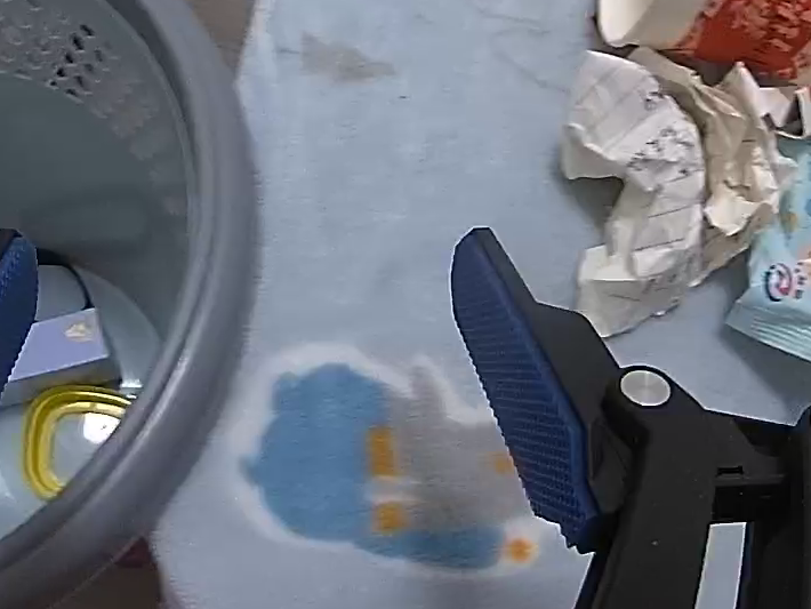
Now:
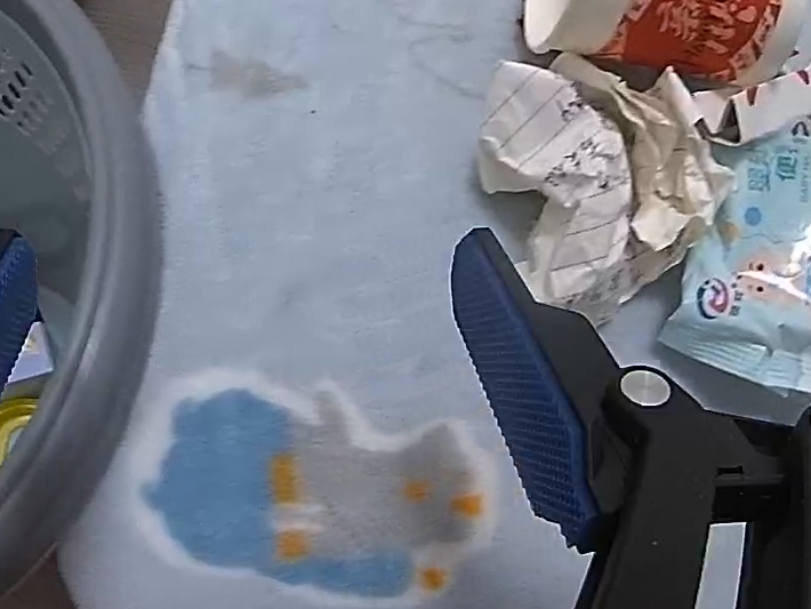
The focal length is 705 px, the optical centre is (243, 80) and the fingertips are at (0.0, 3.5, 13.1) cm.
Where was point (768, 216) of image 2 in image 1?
out of view
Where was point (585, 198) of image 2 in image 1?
[666, 183]
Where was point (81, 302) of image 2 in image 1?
[191, 274]
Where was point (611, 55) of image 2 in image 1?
[685, 50]
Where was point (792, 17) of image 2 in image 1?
out of view
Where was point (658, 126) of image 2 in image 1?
[730, 117]
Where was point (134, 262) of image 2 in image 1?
[234, 237]
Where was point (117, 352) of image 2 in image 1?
[224, 325]
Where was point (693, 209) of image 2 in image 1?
[761, 197]
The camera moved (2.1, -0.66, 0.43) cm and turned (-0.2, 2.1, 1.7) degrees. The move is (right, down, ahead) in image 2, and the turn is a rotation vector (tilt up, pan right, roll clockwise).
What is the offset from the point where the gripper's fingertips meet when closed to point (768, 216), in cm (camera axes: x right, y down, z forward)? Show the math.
Match in image 1: out of view, so can't triangulate
Estimated depth ≈ 16.3 cm
Right of the camera ≈ 15.5 cm
Down from the camera ≈ 4.0 cm
Offset = (right, down, depth) - fingertips = (15.5, 4.0, 16.3) - (0.0, 3.5, 13.1) = (15.5, 0.5, 3.2) cm
Between the fingers? no
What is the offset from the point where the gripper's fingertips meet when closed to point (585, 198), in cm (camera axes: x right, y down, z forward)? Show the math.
Match in image 1: (666, 183)
Lens distortion: too large to triangulate
Estimated depth ≈ 16.2 cm
Right of the camera ≈ 8.7 cm
Down from the camera ≈ 3.0 cm
Offset = (right, down, depth) - fingertips = (8.7, 3.0, 16.2) - (0.0, 3.5, 13.1) = (8.7, -0.5, 3.1) cm
Between the fingers? no
